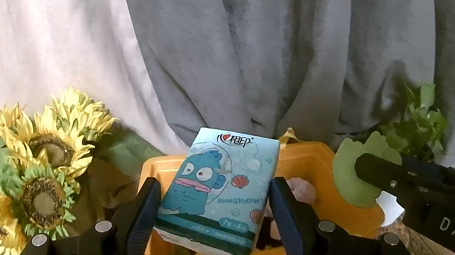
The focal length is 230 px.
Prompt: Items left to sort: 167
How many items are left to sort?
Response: There are 167 items left to sort.

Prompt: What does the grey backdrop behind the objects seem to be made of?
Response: It seems to be made of fabric, hanging in folds.

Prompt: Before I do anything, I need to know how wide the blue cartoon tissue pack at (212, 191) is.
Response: ~49 mm

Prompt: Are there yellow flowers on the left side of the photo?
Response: Yes, there are yellow flowers on the left.

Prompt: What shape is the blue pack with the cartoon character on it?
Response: Rectangular, like a box

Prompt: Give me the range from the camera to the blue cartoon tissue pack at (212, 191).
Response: ~111 mm

